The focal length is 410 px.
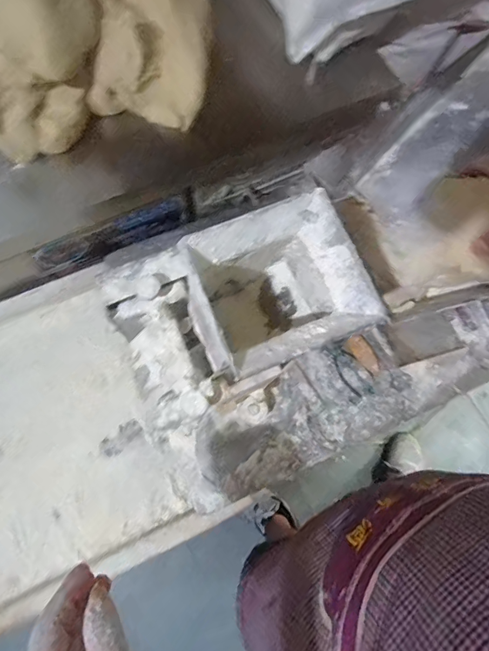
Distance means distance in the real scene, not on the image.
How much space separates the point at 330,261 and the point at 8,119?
0.451 meters

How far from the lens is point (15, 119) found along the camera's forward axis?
48.7 cm

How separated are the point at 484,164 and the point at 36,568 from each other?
76.4 cm

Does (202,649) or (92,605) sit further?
(202,649)

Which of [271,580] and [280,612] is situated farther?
[271,580]

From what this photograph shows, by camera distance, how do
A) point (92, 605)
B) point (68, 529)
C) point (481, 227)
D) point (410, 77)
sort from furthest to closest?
point (410, 77) > point (68, 529) > point (481, 227) > point (92, 605)

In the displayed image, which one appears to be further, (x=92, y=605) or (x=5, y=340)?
(x=5, y=340)

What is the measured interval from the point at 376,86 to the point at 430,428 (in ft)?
3.258

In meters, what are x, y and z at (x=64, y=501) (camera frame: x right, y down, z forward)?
(-0.278, 0.270, 0.641)

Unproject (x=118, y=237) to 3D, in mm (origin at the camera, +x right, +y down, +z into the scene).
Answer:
(-211, -148, 662)

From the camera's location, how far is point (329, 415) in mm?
632

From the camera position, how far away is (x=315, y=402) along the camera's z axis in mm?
632

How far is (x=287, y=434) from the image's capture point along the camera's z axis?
62.5 centimetres

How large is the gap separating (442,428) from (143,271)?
1152 millimetres

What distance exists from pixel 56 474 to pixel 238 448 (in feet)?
0.959

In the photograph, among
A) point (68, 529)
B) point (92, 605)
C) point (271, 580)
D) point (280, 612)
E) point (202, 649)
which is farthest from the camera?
point (202, 649)

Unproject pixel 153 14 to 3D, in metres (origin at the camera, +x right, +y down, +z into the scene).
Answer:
(-0.130, -0.445, 0.546)

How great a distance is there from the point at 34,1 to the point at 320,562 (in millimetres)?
710

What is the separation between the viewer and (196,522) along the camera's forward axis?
59.4 cm

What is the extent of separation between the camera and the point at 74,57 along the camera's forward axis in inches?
18.78

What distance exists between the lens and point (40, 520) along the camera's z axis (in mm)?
631

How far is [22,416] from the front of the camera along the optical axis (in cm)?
65.6

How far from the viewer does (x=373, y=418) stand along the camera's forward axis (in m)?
0.637
